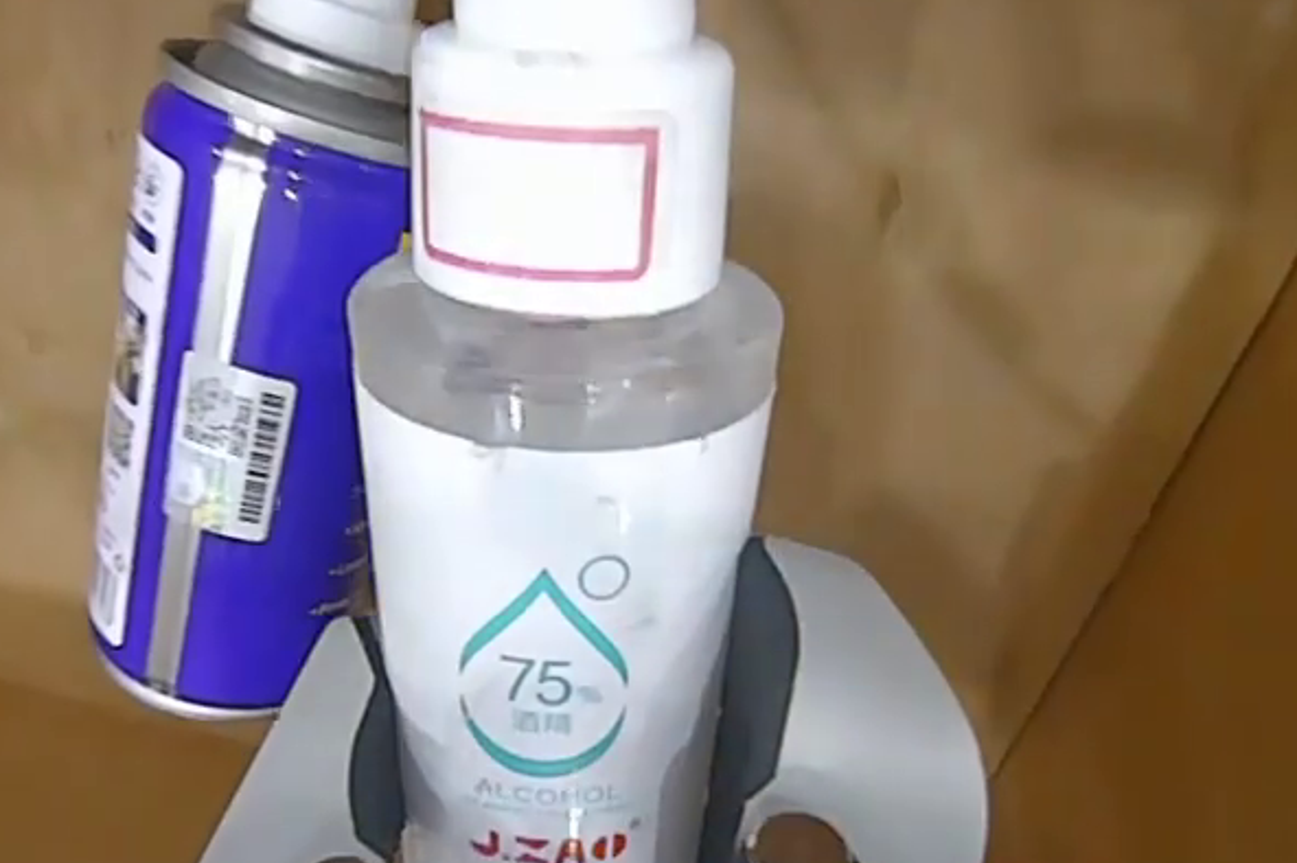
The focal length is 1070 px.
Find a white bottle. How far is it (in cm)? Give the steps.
Position in the image: (568, 360)
Edges: (355, 357), (781, 320)
Span in the image = sqrt((781 - 355)^2 + (357 - 320)^2) = 428 px
Actual span ≈ 3.7 cm
Distance = focal length * actual span / span in the image = 1070 * 3.7 / 428 = 9.2 cm
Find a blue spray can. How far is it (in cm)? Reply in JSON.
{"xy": [274, 125], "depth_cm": 13.3}
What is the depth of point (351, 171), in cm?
13.7
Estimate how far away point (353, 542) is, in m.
0.171
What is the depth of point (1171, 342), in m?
0.171
